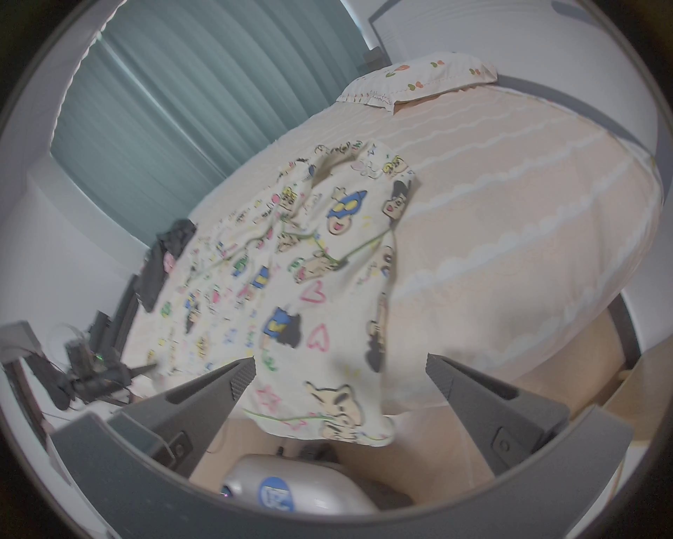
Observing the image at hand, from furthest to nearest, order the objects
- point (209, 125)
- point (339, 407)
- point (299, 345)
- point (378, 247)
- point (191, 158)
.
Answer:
point (191, 158)
point (209, 125)
point (378, 247)
point (299, 345)
point (339, 407)

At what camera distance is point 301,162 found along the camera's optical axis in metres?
0.33

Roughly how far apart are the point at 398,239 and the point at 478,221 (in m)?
0.08

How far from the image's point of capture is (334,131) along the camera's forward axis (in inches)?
19.00

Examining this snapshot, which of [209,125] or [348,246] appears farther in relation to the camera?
[209,125]

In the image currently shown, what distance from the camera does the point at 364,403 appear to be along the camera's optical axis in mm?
110

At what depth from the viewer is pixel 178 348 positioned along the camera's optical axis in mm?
258

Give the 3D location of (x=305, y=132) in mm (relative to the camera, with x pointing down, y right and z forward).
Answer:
(-619, -138, 693)

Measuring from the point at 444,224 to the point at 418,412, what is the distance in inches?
6.53

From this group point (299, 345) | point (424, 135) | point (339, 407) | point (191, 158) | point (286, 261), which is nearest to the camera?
point (339, 407)

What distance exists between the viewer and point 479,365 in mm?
95

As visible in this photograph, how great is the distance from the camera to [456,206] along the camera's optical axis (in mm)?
156

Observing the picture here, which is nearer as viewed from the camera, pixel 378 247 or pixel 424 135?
pixel 378 247

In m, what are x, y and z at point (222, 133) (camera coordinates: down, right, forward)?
(-1.161, -0.970, 1.151)

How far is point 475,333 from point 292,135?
109.4 centimetres

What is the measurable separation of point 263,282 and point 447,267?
0.20m

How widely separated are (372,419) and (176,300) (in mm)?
482

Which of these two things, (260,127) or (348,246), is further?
(260,127)

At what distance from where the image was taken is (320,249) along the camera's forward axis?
7.70 inches

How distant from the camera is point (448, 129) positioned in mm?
233

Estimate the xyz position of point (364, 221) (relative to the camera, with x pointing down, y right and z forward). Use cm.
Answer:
(-4.7, 2.8, 17.4)

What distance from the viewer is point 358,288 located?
151 millimetres

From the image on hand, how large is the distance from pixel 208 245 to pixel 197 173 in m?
1.59
